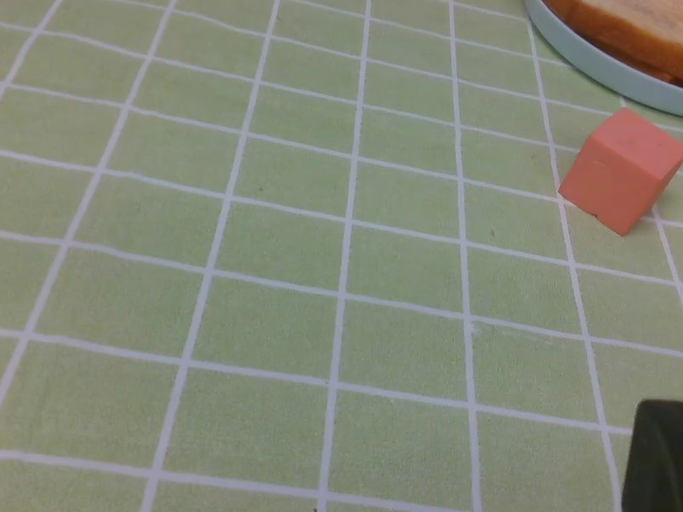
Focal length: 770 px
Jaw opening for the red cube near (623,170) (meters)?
0.037 m

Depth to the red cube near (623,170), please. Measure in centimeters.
31.5 cm

